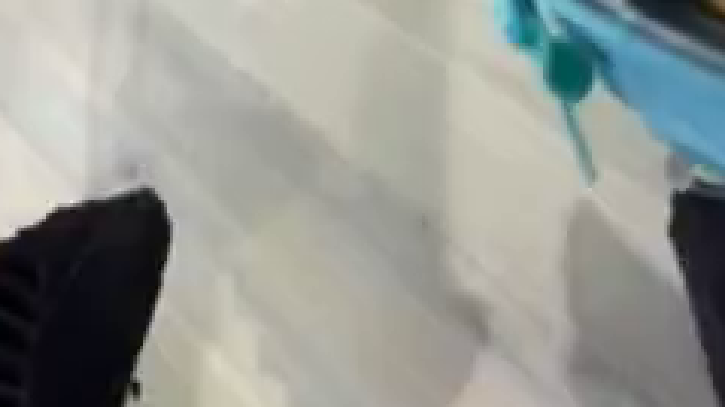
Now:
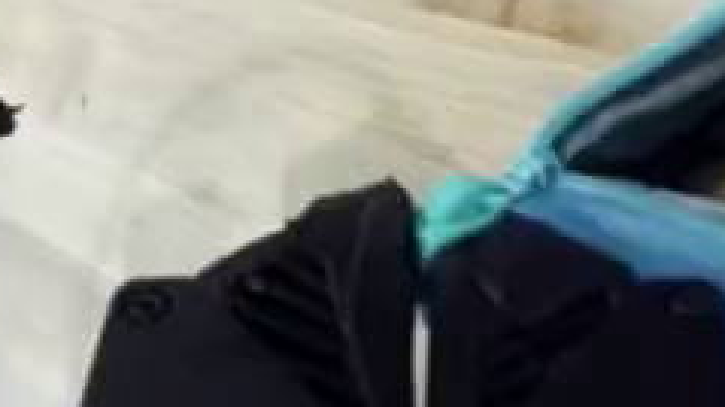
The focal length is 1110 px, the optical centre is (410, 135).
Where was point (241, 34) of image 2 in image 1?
out of view
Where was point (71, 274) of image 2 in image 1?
out of view
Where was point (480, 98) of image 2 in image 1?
out of view
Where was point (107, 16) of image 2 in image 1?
out of view
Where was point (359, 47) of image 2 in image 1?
out of view
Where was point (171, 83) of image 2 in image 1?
out of view
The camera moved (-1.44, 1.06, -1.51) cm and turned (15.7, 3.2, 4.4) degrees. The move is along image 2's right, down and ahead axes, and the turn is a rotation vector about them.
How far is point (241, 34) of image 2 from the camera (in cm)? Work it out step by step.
Match in image 1: out of view, so can't triangulate
Depth ≈ 43.2 cm
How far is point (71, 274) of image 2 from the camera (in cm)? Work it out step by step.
Match in image 1: out of view, so can't triangulate
Depth ≈ 47.0 cm
